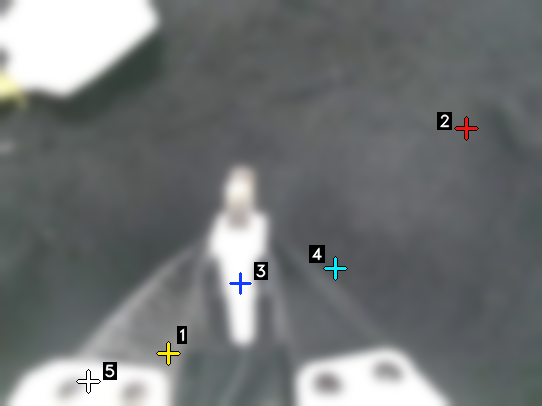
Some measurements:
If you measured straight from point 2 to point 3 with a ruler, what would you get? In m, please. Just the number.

0.11

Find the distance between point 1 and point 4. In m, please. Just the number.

0.09

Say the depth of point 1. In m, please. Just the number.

0.08

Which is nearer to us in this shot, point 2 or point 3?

point 3

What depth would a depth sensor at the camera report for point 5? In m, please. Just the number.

0.07

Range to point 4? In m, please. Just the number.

0.16

